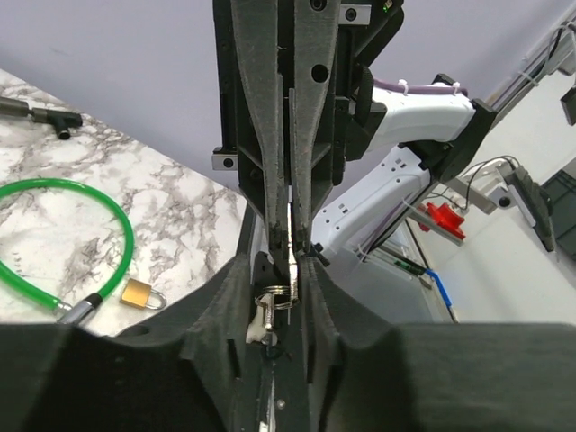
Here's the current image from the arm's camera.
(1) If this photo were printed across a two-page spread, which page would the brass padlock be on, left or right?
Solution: left
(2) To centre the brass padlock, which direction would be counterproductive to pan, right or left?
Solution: right
